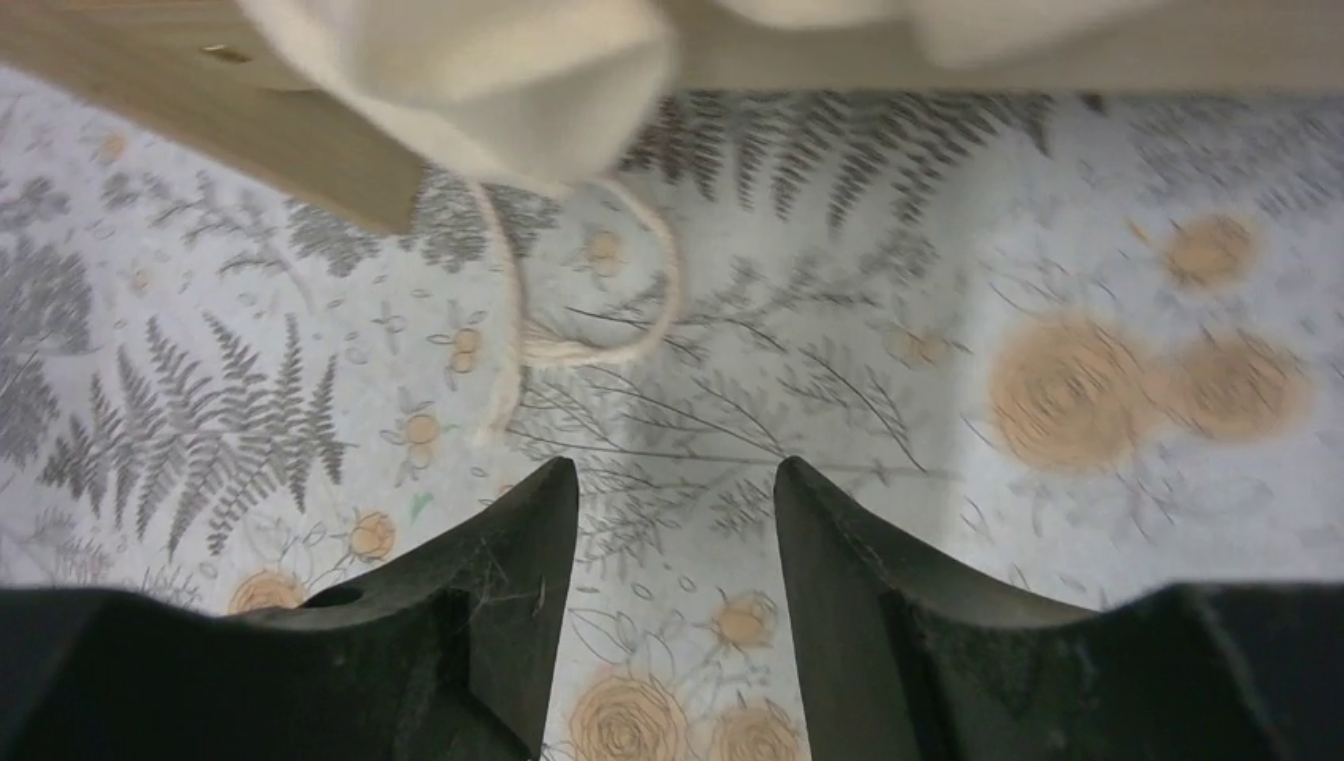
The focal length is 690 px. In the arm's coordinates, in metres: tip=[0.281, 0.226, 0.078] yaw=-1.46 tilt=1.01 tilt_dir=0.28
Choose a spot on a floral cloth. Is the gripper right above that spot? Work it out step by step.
Floral cloth: pixel (1015, 317)
Spot straight below the gripper: (737, 469)
Error right in the picture ≈ 0.084 m
Error up in the picture ≈ 0.045 m
Picture right, in the arm's axes = (cos(yaw), sin(yaw)) = (cos(-1.46), sin(-1.46)) = (0.111, -0.994)
Picture up, in the arm's axes = (-sin(yaw), cos(yaw)) = (0.994, 0.111)
Move = error right * picture right + error up * picture up = 0.084 * (0.111, -0.994) + 0.045 * (0.994, 0.111) = (0.054, -0.079) m
Target = tip + move = (0.281, 0.226) + (0.054, -0.079) = (0.335, 0.147) m
Distance to move = sqrt(0.054^2 + (-0.079)^2) = 0.096 m
Lined up (within 0.02 m)? 0.096 >= 0.02, so no
